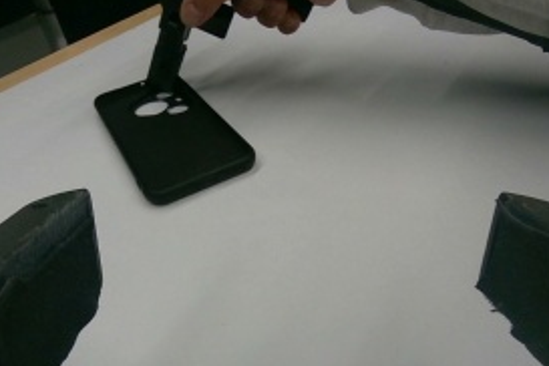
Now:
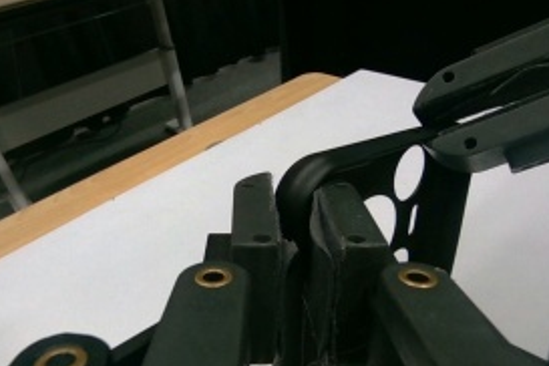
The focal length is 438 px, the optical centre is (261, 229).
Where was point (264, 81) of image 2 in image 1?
hidden
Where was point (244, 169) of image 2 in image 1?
[119, 62]
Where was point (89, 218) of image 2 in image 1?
out of view
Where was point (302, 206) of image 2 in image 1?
moved
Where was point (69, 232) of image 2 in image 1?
out of view
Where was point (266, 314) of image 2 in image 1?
on the gripper
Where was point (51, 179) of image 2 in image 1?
out of view
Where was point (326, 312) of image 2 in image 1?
on the gripper
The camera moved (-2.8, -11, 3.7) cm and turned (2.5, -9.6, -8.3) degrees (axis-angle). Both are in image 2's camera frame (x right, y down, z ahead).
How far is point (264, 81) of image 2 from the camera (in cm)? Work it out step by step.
Match in image 1: hidden, so can't triangulate
Depth ≈ 230.8 cm
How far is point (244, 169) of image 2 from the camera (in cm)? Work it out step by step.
Match in image 1: (119, 62)
Lens distortion: small
With the camera's turn undone = (119, 62) rotated by (-2.5, 9.6, 8.3) degrees = (221, 76)
Disparity in y = 76 - 169 = -93 px
Pixels from centre = 76 - 229 = -153 px
Depth = (focal length · move down - pixels from centre · move ahead) / disparity = (438 · (-11) - (-153) · 3.7) / (-93) = (-4818 - (-566.1)) / (-93) = -4251.9 / (-93) = 45.7 cm
